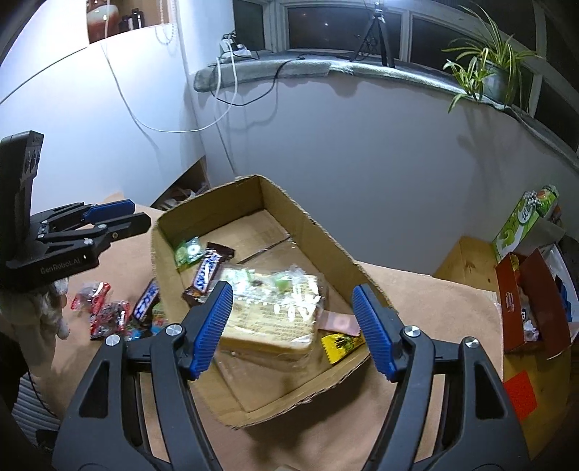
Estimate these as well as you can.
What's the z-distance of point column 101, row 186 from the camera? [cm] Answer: ~40.0 cm
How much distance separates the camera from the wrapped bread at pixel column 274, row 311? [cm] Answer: ~19.2 cm
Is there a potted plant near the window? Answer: Yes, a green potted plant sits on the right side of the window ledge.
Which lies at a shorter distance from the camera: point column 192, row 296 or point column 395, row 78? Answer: point column 192, row 296
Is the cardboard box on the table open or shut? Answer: Open at the top
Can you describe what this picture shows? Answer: A cardboard box holding a large plastic-wrapped item and some small packets sits on a table, with more packets to its left, gripper jaws in the foreground and a window behind.
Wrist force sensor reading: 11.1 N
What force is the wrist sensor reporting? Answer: 11.1 N
